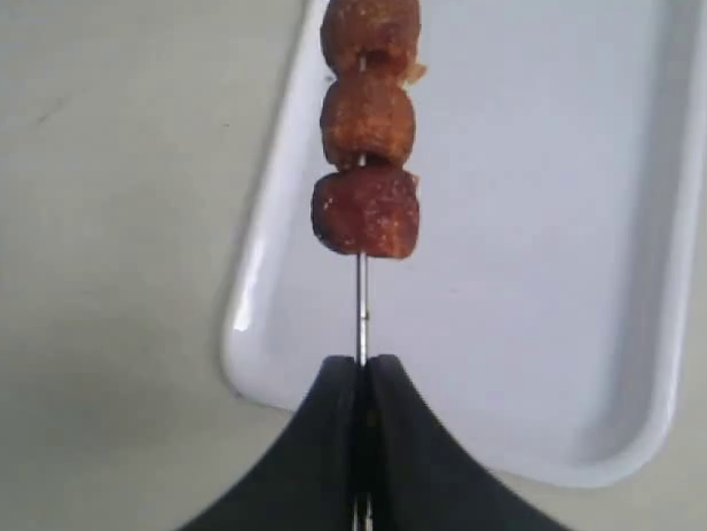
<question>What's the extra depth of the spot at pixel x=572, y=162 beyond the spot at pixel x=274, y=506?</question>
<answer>Roughly 5.9 inches farther from the camera.</answer>
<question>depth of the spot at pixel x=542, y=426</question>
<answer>7.9 inches, roughly.</answer>
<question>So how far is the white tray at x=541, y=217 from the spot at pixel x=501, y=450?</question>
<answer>Somewhere around 3.4 inches.</answer>
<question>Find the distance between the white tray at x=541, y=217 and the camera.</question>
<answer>Its depth is about 8.6 inches.</answer>
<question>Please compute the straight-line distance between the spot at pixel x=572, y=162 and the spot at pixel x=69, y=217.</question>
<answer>12.7 inches or so.</answer>
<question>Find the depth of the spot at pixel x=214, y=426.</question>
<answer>About 11.0 inches.</answer>
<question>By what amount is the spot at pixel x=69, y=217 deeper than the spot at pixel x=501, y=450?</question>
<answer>7.1 inches behind.</answer>
